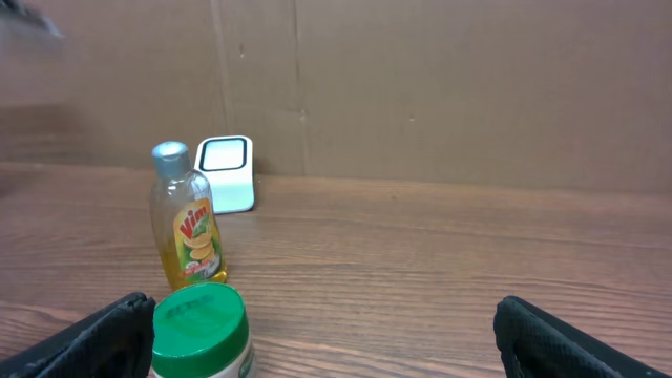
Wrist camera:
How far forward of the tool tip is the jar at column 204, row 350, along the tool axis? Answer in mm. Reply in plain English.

Approximately 75mm.

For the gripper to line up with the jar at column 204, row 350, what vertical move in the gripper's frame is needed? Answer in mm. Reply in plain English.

Just 106mm down.

